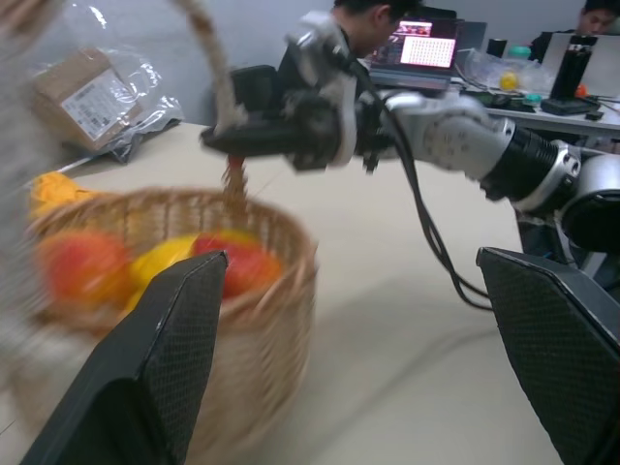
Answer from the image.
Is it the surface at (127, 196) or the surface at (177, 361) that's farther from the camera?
the surface at (127, 196)

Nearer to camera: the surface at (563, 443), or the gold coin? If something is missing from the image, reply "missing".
missing

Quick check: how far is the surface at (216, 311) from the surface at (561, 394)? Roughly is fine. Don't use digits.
seven centimetres

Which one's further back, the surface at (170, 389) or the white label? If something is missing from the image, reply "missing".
the white label

